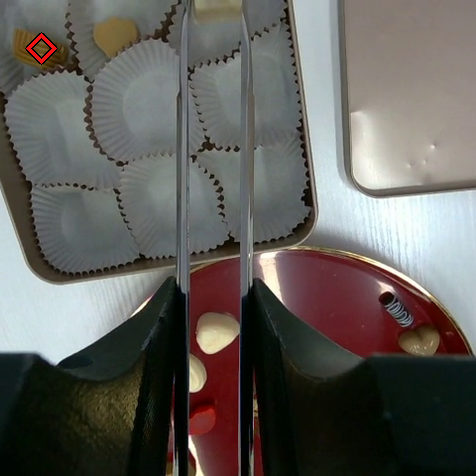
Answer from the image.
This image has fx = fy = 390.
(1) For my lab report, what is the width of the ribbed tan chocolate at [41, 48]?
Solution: 0.7 inches
